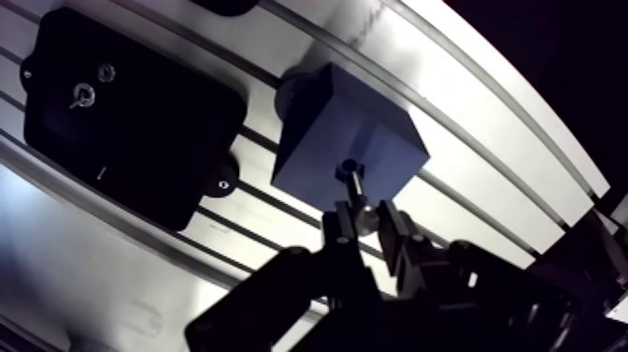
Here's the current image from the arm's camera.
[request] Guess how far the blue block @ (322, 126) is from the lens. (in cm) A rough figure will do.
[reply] 21 cm
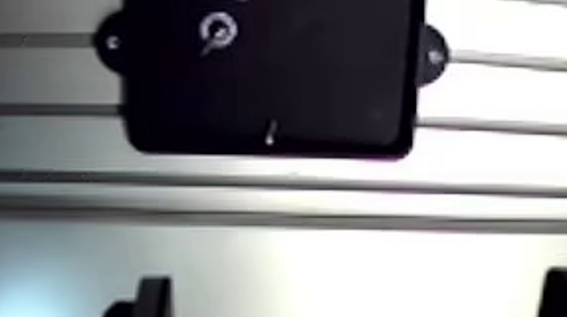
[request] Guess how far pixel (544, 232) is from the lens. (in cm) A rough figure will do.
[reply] 57 cm
